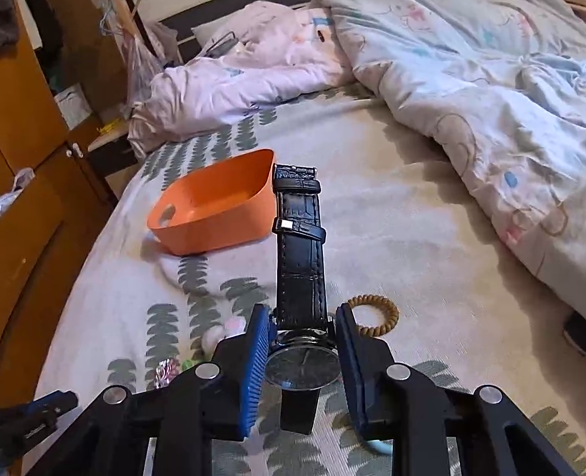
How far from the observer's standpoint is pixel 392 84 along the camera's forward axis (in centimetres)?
58.1

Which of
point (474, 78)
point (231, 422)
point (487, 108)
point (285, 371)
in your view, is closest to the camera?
point (231, 422)

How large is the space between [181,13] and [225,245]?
4.781ft

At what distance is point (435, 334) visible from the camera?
25.3cm

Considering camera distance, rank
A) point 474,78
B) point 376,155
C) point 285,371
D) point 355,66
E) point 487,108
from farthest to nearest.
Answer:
point 355,66, point 474,78, point 376,155, point 487,108, point 285,371

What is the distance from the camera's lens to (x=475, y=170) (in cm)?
33.6

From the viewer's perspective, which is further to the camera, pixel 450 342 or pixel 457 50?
pixel 457 50

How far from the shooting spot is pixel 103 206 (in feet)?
4.965

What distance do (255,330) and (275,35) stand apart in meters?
0.999

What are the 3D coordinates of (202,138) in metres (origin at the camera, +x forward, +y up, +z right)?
(0.785, 0.265, -0.244)

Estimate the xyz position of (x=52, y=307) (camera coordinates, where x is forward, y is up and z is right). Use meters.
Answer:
(0.889, -0.261, -0.900)

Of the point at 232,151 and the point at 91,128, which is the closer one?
the point at 232,151

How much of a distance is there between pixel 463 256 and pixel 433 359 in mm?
127

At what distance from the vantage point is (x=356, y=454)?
0.188m

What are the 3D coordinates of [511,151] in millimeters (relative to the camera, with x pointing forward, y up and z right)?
(312, 109, 274)

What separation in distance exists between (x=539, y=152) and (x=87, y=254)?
5.014 feet

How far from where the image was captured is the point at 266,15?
996mm

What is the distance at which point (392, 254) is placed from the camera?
329 mm

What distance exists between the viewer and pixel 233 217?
380 mm

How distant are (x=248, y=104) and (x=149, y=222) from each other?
1.583 feet

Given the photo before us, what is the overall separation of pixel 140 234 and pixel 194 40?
1.195 meters

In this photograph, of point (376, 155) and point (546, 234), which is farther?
point (376, 155)

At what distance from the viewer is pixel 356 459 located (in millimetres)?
185
